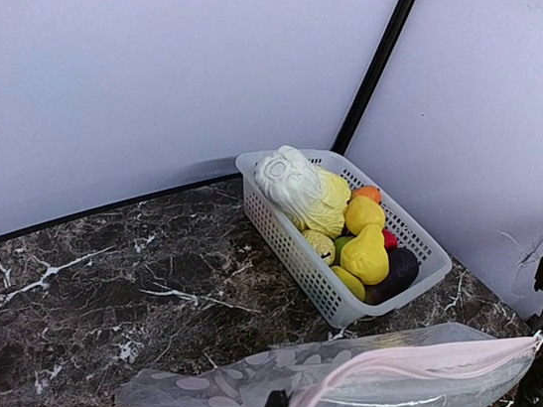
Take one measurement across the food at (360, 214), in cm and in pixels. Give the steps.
True size ~ 6.5 cm
Opposite edges: (344, 217), (384, 210)
Apparent size = sqrt((384 - 344)**2 + (217 - 210)**2) = 41 px
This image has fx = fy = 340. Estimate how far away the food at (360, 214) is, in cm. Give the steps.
Depth = focal length * true size / apparent size = 340 * 6.5 / 41 = 53.9 cm
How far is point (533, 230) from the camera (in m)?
0.656
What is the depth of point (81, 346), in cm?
33.4
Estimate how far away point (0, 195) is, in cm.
38.0
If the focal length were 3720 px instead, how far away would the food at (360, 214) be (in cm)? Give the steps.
Depth = focal length * true size / apparent size = 3720 * 6.5 / 41 = 589.8 cm
